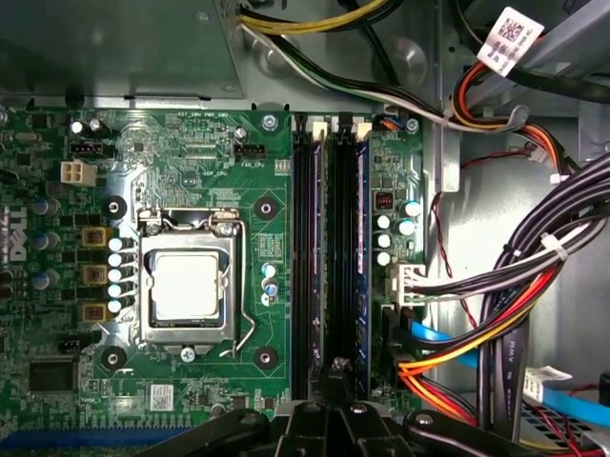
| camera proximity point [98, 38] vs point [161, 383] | Point [98, 38] |
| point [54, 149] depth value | 18.5 cm |
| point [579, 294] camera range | 22.1 cm |
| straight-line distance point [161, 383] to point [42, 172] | 12.0 cm |
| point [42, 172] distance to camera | 18.5 cm |
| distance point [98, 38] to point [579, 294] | 27.5 cm |
